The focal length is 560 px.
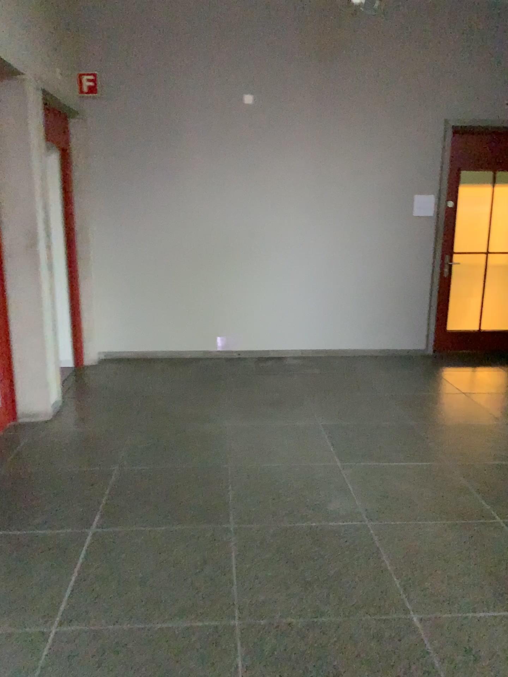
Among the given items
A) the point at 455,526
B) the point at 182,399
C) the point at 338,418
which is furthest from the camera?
the point at 182,399

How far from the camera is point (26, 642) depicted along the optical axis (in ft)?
6.59

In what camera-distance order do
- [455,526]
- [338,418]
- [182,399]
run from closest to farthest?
[455,526] → [338,418] → [182,399]

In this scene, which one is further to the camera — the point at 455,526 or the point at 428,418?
the point at 428,418

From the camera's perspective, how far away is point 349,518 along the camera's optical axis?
2.86 meters

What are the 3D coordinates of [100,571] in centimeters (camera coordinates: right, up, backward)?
(-66, -104, -242)

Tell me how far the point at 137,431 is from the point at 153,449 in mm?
352

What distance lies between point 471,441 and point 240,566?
2.07 metres

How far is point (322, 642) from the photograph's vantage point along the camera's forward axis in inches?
80.4

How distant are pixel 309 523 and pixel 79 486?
4.29 feet

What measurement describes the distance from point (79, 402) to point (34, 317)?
0.84 meters

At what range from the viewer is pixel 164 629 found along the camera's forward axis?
2092mm

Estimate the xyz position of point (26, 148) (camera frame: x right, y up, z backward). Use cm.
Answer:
(-155, 125, -382)

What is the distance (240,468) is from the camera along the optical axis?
11.2 ft

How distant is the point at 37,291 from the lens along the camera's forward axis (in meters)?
4.04

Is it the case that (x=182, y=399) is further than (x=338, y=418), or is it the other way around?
(x=182, y=399)

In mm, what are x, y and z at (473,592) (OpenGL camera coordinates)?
(910, -1078, -2309)

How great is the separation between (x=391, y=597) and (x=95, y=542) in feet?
4.44

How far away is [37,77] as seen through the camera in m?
4.11

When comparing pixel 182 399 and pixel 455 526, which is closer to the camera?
pixel 455 526

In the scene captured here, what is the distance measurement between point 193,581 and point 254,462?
3.87 ft

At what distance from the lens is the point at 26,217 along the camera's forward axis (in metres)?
3.89

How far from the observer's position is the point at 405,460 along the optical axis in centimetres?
354
